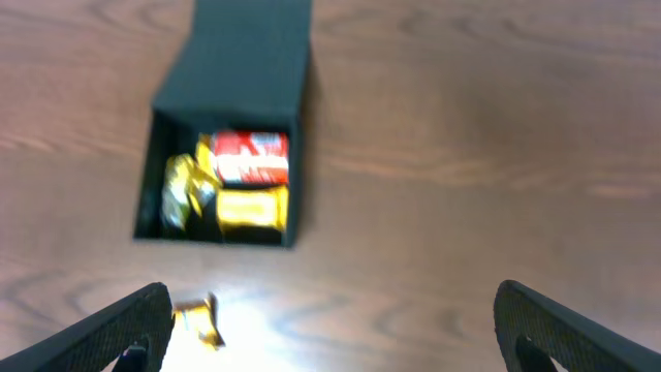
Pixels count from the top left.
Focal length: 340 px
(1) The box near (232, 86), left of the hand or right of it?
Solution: left
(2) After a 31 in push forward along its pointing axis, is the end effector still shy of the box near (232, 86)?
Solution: no
